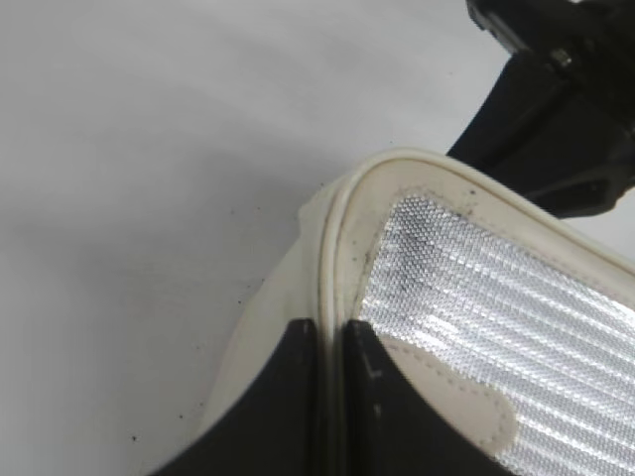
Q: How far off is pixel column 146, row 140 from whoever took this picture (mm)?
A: 269 mm
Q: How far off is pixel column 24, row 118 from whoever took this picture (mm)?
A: 258 mm
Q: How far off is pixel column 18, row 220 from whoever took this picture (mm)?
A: 240 mm
